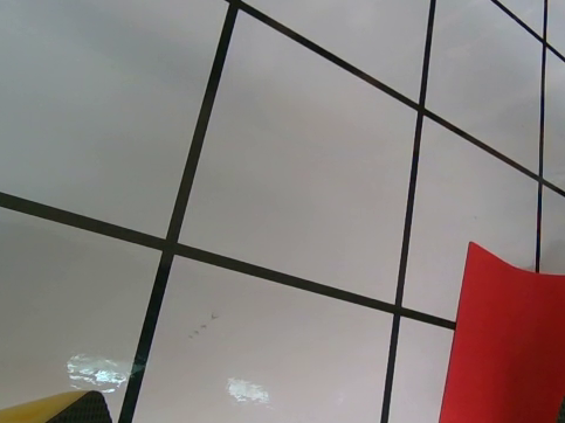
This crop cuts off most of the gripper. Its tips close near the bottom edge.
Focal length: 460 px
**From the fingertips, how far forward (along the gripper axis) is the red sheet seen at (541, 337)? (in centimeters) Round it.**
About 13 cm.

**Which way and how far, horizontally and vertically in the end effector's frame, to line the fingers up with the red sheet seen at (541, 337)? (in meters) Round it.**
The alignment correction needed for the red sheet seen at (541, 337) in the tool frame is 0.11 m to the right and 0.08 m down.

